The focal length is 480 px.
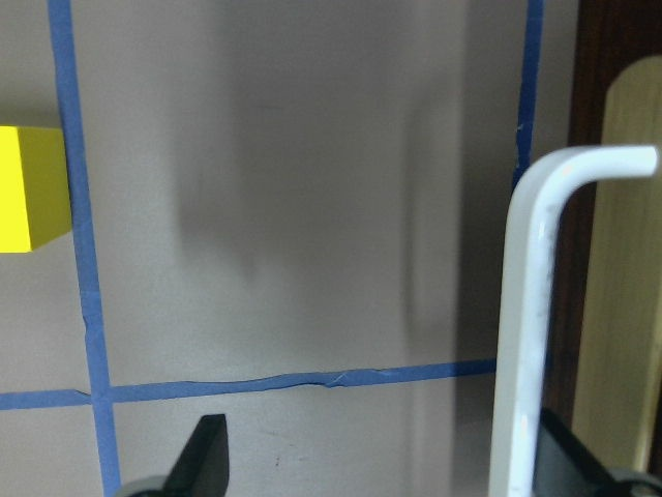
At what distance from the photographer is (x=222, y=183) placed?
0.826 feet

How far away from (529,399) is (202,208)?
17.9cm

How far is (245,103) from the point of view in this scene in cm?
24.5

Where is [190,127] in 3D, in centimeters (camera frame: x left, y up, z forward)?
(7.2, 6.2, 24.3)

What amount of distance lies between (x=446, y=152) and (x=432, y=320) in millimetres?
99

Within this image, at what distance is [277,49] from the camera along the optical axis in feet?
0.795

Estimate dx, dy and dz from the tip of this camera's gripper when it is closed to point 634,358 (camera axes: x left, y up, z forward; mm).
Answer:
(-95, 19, 11)

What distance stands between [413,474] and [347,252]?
15.6 centimetres

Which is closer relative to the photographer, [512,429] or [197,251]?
[512,429]

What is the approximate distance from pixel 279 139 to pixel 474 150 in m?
0.110

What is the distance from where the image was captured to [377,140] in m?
0.261

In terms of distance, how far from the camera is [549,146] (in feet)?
0.915

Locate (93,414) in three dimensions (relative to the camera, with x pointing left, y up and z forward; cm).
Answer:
(13.4, -9.1, 26.6)

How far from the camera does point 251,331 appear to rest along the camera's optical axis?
10.71 inches

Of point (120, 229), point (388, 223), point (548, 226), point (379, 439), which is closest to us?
point (548, 226)

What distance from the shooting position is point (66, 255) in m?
0.246

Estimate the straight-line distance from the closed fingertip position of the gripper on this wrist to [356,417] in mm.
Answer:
143

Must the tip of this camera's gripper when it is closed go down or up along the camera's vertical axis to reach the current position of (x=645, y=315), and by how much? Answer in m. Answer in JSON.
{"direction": "up", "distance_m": 0.035}

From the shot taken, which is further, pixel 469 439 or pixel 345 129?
pixel 469 439

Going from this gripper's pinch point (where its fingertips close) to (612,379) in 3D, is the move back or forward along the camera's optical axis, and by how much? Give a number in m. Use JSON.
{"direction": "forward", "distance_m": 0.021}

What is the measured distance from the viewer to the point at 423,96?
26.0cm

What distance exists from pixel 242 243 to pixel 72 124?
0.100 m

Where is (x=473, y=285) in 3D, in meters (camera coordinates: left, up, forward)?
(-0.084, -0.021, 0.290)

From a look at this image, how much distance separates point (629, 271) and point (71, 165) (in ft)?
0.819

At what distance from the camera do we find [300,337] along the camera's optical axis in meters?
0.278

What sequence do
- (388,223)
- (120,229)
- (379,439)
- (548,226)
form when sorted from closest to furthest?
1. (548,226)
2. (120,229)
3. (388,223)
4. (379,439)

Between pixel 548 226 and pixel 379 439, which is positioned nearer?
pixel 548 226
